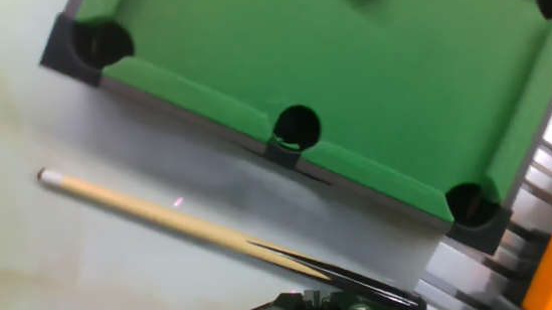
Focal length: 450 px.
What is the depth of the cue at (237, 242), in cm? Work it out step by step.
True size ≈ 34.8 cm
Opposite edges: (38, 172), (425, 308)
Size in pixels = √((425 − 38)² + (308 − 172)²) = 410 px
Distance from the camera = focal length × true size ÷ size in pixels = 450 × 34.8 ÷ 410 = 38.2 cm
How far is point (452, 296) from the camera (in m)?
0.43
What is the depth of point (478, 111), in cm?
35.3
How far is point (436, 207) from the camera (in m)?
0.34
